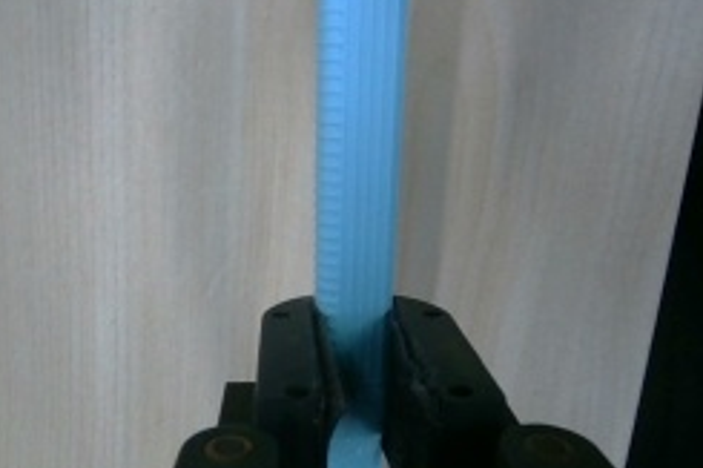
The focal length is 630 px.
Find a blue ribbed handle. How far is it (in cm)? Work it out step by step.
Location: (360, 133)
Opposite edges: (316, 303), (388, 304)
Apparent span = √((388 − 316)² + (304 − 303)²) = 72 px
True span ≈ 1.0 cm
Distance = focal length × true span ÷ apparent span = 630 × 1.0 ÷ 72 = 8.8 cm
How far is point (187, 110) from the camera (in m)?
0.153
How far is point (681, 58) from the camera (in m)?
0.149
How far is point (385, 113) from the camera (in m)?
0.080
